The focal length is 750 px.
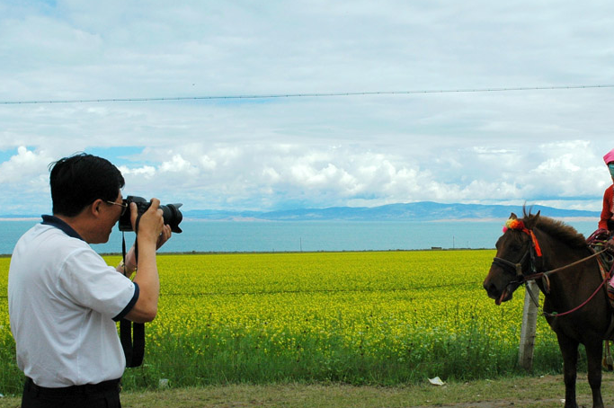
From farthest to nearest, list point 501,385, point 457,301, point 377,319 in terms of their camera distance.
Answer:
point 457,301, point 377,319, point 501,385

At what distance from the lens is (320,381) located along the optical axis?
10.0 metres

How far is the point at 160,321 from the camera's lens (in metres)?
14.5

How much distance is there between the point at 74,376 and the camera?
2867 mm

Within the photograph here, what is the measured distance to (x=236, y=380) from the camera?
1010 cm

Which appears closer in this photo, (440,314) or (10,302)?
(10,302)

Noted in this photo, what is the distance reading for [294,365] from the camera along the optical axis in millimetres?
10294

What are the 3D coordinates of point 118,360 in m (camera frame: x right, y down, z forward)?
(-0.76, 0.63, 3.01)

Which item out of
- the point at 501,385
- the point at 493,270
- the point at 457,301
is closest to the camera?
the point at 493,270

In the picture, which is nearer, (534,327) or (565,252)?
(565,252)

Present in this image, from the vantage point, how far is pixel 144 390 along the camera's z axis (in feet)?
31.9

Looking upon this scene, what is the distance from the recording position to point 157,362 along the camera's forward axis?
10.3 meters

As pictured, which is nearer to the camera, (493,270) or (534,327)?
(493,270)

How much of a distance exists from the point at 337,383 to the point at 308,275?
2563 centimetres

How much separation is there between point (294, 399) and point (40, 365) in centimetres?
633

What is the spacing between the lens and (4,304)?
20.9 meters

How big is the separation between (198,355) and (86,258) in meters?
8.07

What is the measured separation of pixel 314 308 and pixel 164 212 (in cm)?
1472

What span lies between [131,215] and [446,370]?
801 centimetres

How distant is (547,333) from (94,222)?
10.4 m

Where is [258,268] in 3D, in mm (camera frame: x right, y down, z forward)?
(-2724, 3621, 42036)

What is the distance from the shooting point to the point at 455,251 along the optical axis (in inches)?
2645

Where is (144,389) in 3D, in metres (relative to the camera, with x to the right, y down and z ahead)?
(-2.13, 2.43, 9.78)
